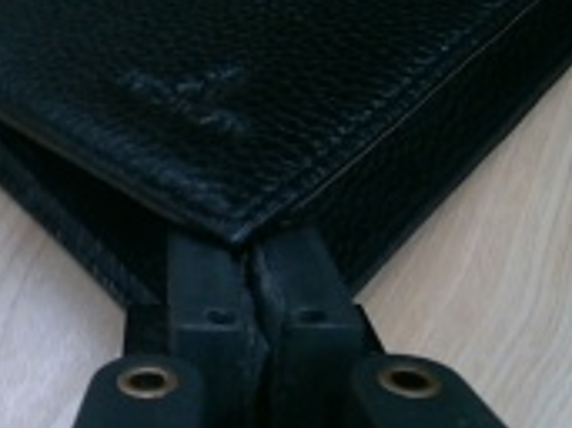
In camera coordinates, the surface at column 25, row 175 has a depth of 11.6 cm.
In camera coordinates, the surface at column 78, row 319 has a depth of 12.8 cm.
Looking at the surface at column 232, row 118 and the surface at column 570, row 5, what sits nearer the lens is the surface at column 232, row 118.
The surface at column 292, row 219 has a depth from the camera of 9.3 cm.
The surface at column 419, row 386 is at a depth of 7.7 cm.
The surface at column 172, row 85 lies at roughly 10.2 cm from the camera.
